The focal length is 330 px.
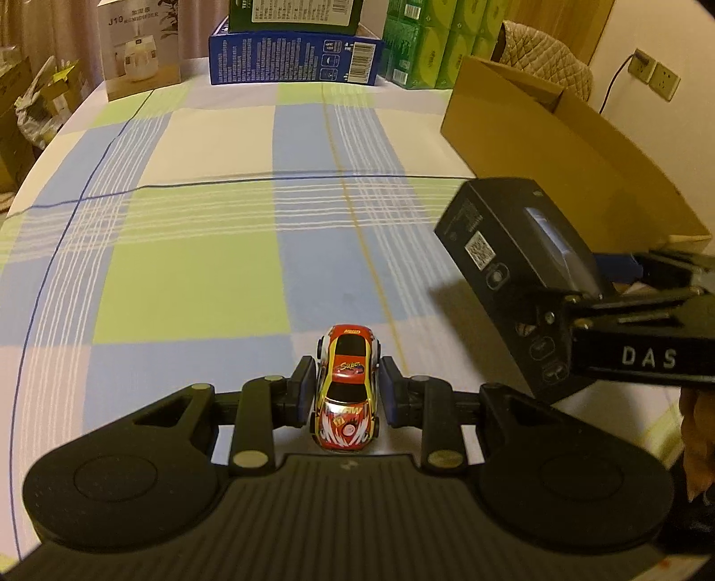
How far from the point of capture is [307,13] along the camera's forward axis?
38.0cm

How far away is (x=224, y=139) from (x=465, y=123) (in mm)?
301

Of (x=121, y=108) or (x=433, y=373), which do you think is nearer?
(x=433, y=373)

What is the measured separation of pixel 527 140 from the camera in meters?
0.280

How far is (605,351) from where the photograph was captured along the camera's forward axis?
3.26 inches

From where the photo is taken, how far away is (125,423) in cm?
6.2

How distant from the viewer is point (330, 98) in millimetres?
449

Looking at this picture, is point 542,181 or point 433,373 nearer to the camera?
point 433,373

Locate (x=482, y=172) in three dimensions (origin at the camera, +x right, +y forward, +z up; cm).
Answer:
(16.2, 36.7, 13.6)

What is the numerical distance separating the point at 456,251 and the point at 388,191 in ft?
0.544

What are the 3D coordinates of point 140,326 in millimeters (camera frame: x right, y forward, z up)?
(-148, 201, -30)

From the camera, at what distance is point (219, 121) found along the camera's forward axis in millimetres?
371

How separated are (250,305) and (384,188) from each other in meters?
0.189

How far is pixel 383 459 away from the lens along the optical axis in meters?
0.061

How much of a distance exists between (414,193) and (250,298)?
20.4 centimetres

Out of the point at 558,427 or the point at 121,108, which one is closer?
the point at 558,427

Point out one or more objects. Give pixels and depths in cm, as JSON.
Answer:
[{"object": "checked bedsheet", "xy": [192, 250], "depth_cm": 24.8}, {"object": "white humidifier box", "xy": [139, 45], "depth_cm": 34.0}, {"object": "blue box", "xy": [295, 56], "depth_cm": 43.7}]

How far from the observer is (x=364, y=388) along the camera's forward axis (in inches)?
5.51
